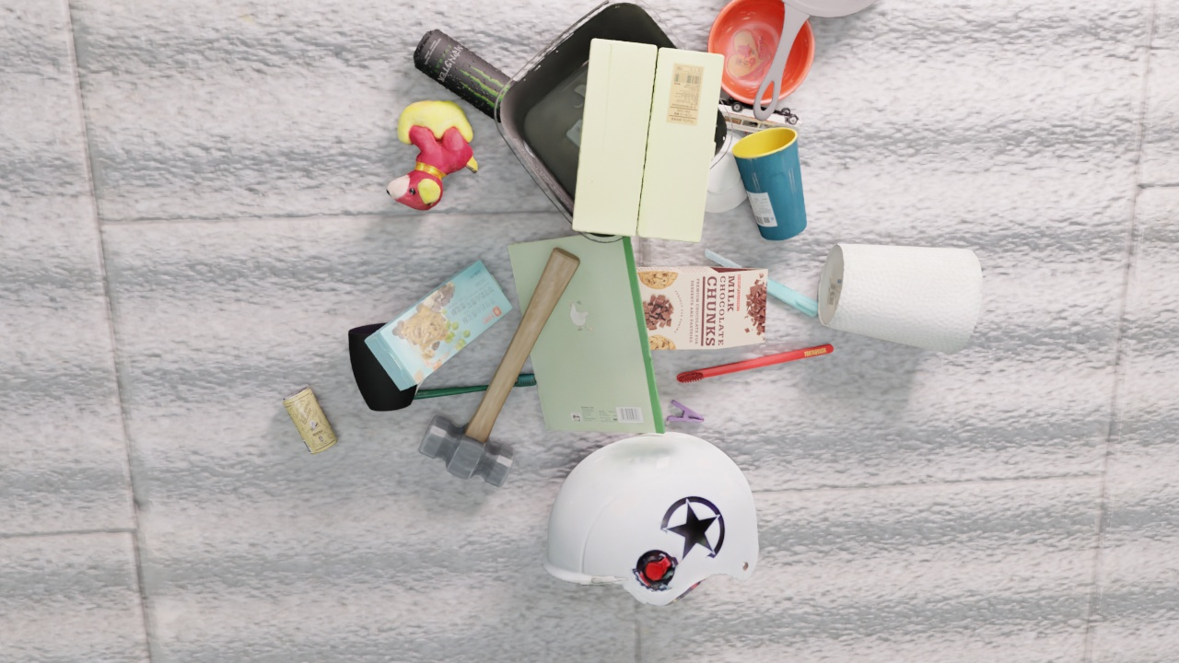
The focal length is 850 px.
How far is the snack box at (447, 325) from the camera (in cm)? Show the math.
Edge pixels: (382, 367), (497, 282)
Actual span ~ 17.2 cm
Span in the image = sqrt((497 - 382)**2 + (367 - 282)**2) = 143 px
Depth = focal length * actual span / span in the image = 850 * 17.2 / 143 = 102.2 cm
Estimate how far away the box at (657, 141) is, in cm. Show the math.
Edge pixels: (652, 44), (630, 236)
Actual span ~ 19.0 cm
Span in the image = sqrt((652 - 630)**2 + (236 - 44)**2) = 193 px
Depth = focal length * actual span / span in the image = 850 * 19.0 / 193 = 83.7 cm
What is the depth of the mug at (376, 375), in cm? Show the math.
Edge pixels: (356, 327), (398, 409)
Actual span ~ 11.6 cm
Span in the image = sqrt((398 - 356)**2 + (409 - 327)**2) = 92 px
Depth = focal length * actual span / span in the image = 850 * 11.6 / 92 = 107.2 cm
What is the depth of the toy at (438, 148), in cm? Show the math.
Edge pixels: (426, 100), (426, 210)
Actual span ~ 13.3 cm
Span in the image = 210 - 100 = 110 px
Depth = focal length * actual span / span in the image = 850 * 13.3 / 110 = 102.8 cm
